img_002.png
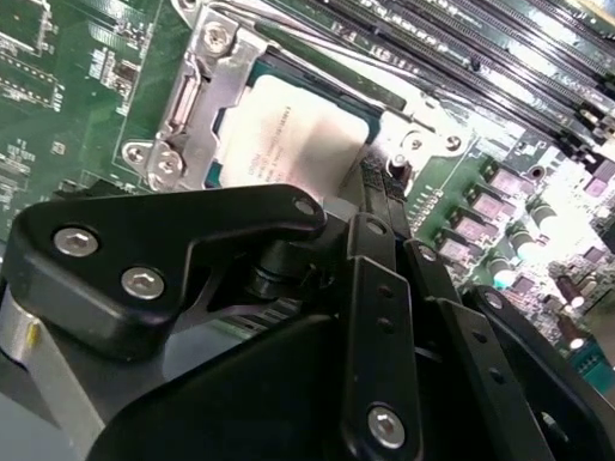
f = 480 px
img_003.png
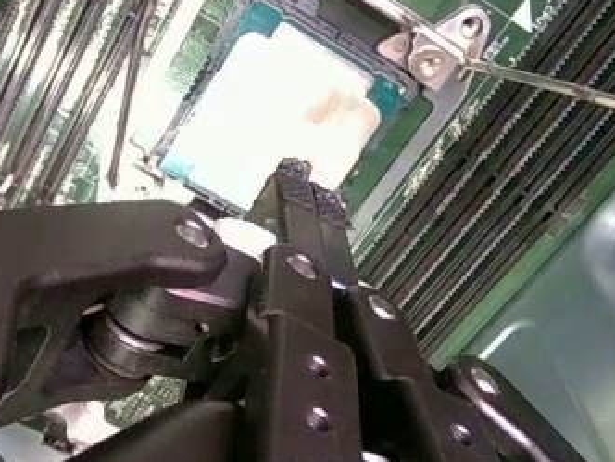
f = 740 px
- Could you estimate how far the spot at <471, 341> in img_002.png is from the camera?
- 8.7 cm
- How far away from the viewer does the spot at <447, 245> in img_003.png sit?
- 22.0 cm
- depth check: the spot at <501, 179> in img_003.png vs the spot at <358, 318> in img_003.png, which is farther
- the spot at <501, 179> in img_003.png
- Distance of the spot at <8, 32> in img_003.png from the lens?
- 18.3 cm
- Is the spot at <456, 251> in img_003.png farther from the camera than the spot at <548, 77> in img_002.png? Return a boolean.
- true
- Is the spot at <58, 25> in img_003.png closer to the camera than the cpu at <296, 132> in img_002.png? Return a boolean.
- false
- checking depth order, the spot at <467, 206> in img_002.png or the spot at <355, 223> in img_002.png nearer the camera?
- the spot at <355, 223> in img_002.png
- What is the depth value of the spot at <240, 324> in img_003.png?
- 11.4 cm
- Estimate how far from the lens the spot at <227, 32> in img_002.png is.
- 14.0 cm
